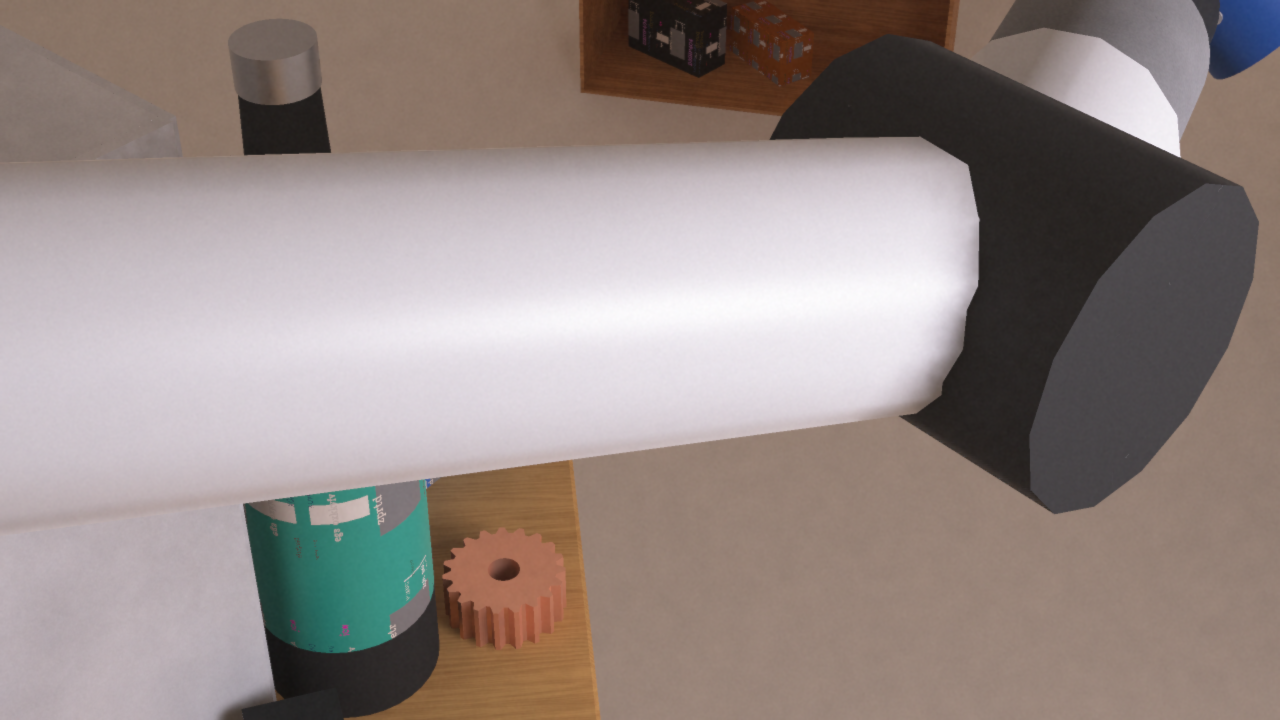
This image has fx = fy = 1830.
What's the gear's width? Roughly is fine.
5 centimeters
